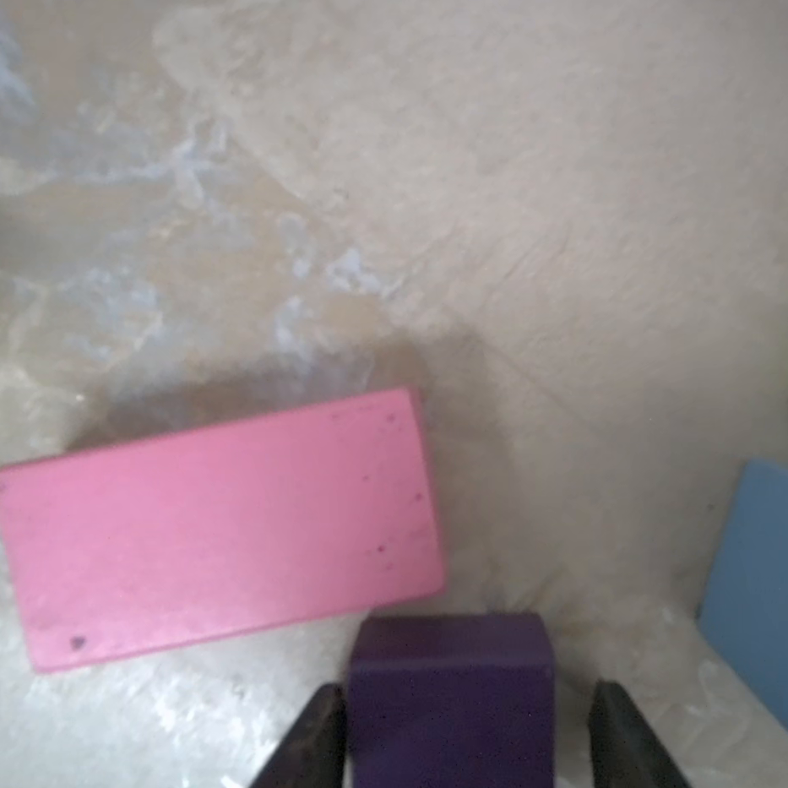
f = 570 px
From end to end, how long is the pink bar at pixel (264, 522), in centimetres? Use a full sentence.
At its longest, the pink bar at pixel (264, 522) measures roughly 6.1cm.
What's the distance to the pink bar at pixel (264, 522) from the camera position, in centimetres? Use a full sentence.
From where the picture was taken, the pink bar at pixel (264, 522) is about 8.2cm away.
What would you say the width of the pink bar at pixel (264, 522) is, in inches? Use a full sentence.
The span of the pink bar at pixel (264, 522) from edge to edge is 1.1in.
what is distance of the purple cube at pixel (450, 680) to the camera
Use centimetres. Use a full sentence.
The distance between the lens and the purple cube at pixel (450, 680) is 8.4cm.
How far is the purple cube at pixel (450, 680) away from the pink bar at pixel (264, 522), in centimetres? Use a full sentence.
Going straight from the purple cube at pixel (450, 680) to the pink bar at pixel (264, 522) covers 3.5cm.
